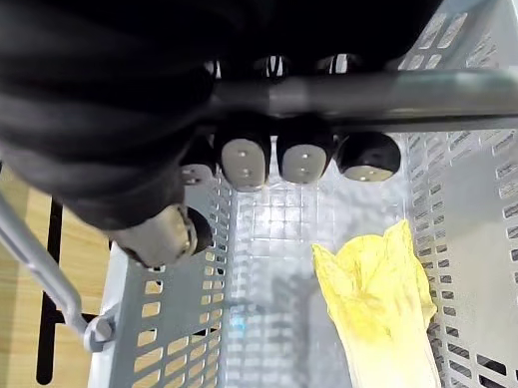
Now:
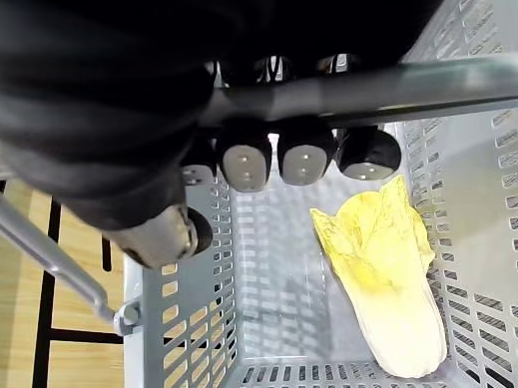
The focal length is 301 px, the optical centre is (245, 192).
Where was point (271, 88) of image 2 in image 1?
on the gripper
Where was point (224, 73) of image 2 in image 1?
on the gripper
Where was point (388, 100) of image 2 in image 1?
on the gripper
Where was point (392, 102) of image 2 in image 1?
on the gripper
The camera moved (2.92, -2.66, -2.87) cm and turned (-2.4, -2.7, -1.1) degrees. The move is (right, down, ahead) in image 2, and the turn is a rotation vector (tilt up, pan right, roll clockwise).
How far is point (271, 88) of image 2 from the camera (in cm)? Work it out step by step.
Same point in image 1: it moves with the camera, so can't triangulate
Depth ≈ 8.0 cm
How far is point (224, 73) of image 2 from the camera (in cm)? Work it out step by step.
Same point in image 1: it moves with the camera, so can't triangulate
Depth ≈ 7.8 cm
